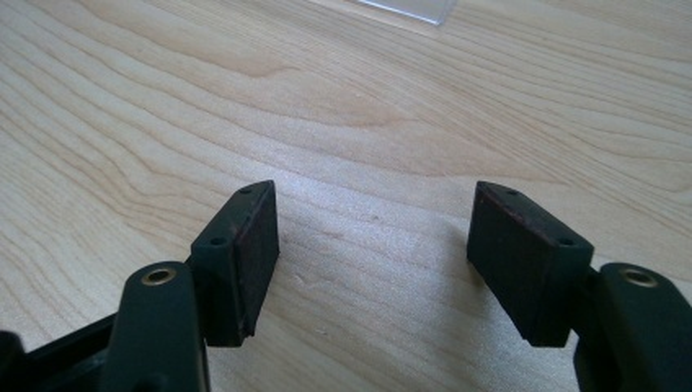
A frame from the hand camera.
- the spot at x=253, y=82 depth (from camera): 0.14 m
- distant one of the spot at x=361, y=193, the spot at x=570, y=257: the spot at x=361, y=193
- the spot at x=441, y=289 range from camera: 0.10 m
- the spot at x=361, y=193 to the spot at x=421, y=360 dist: 0.05 m
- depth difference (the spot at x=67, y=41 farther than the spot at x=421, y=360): 0.06 m
